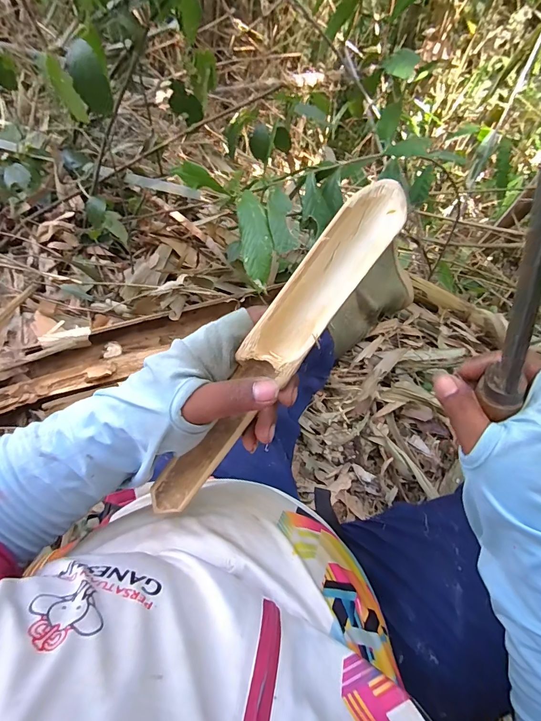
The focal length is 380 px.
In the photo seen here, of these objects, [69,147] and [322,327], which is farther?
[69,147]

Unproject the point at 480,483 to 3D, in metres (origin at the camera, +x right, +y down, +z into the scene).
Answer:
(0.138, 0.081, 0.247)

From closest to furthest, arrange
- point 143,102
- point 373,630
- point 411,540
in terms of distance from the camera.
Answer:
point 373,630
point 411,540
point 143,102

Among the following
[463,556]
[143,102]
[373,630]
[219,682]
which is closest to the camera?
[219,682]

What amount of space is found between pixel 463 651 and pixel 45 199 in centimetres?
103.2

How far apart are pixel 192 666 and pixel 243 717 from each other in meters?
0.033

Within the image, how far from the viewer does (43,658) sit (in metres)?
0.171

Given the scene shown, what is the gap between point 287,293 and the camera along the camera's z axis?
0.839ft

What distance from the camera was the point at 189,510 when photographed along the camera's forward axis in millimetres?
329

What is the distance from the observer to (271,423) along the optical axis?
10.77 inches

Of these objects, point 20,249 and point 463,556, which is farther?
point 20,249

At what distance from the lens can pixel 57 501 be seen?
28.9cm

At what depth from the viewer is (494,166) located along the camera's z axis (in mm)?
1836

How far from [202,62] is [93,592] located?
106.7 centimetres

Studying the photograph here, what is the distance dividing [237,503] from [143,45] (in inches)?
34.91

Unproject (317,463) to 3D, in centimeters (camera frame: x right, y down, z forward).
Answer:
(9.0, 19.6, 71.7)

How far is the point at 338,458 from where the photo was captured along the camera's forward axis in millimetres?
715

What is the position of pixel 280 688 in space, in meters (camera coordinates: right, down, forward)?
(0.005, 0.175, 0.201)

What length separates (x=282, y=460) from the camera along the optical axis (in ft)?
1.864

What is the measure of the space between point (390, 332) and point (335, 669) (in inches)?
30.73

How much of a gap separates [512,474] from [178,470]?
237 millimetres

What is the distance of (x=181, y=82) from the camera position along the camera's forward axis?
2.710ft
